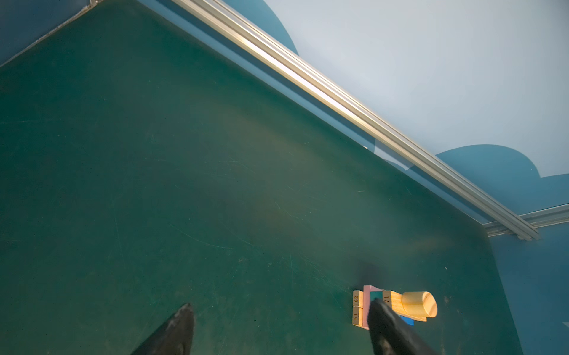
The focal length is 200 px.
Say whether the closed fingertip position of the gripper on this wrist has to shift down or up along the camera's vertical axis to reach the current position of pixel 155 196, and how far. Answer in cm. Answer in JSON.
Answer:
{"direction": "up", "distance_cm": 4.8}

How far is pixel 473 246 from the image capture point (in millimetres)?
594

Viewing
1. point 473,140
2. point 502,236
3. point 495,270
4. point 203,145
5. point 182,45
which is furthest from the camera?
point 502,236

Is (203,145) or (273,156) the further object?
(273,156)

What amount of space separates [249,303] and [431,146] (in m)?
0.53

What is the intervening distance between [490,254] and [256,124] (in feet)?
2.63

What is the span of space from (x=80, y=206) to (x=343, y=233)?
386mm

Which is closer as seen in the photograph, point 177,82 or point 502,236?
point 177,82

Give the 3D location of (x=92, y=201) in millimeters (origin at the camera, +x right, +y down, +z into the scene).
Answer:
(-219, 8, 229)

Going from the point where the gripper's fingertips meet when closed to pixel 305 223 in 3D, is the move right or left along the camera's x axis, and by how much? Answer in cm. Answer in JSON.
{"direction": "right", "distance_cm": 4.3}

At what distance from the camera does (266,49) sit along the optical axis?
345 millimetres

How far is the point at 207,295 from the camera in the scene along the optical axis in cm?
24.7

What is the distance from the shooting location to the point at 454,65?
1.157 ft

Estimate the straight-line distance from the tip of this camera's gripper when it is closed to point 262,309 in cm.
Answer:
20.1

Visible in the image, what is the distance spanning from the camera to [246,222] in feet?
0.99

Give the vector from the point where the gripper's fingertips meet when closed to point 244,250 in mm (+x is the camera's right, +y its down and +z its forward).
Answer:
(-53, 25, 192)

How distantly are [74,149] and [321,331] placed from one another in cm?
39.6

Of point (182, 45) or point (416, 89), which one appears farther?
point (416, 89)

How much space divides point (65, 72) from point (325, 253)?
0.45 m

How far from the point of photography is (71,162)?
0.23 m

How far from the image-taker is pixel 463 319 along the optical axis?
1.497 ft

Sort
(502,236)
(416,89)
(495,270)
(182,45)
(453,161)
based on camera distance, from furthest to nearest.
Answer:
(502,236)
(495,270)
(453,161)
(416,89)
(182,45)

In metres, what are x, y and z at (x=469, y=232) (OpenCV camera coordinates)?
(0.584, 0.111, 0.615)

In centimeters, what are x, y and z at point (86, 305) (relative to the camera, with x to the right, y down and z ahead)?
(-19.5, 10.4, 19.8)

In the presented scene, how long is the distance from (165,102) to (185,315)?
32.6cm

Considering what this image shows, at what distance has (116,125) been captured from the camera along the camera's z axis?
0.887 feet

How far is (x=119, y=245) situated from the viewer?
22.6 centimetres
